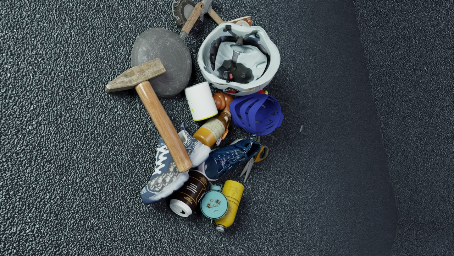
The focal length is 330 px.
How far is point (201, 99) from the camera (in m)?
0.988
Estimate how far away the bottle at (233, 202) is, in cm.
109.5
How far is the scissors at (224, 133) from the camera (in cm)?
114.0
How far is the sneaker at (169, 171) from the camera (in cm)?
91.2
